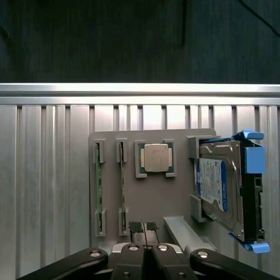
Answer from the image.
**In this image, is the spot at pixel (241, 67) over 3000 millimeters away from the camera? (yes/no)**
No

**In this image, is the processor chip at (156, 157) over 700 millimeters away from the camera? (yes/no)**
No

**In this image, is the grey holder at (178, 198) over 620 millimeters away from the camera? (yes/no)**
No

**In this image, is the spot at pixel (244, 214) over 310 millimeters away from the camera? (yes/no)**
No

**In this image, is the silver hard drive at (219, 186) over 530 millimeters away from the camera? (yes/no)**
No

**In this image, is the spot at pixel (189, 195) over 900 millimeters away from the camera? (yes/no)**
No

